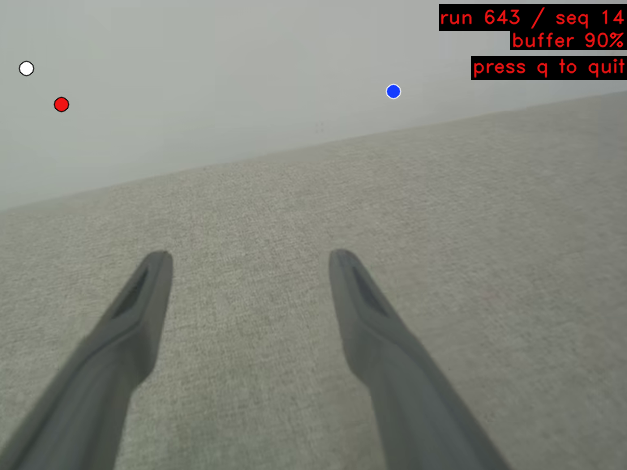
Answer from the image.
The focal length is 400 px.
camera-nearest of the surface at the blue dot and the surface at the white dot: the surface at the white dot
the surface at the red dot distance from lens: 41.1 centimeters
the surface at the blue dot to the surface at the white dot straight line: 44.3 centimeters
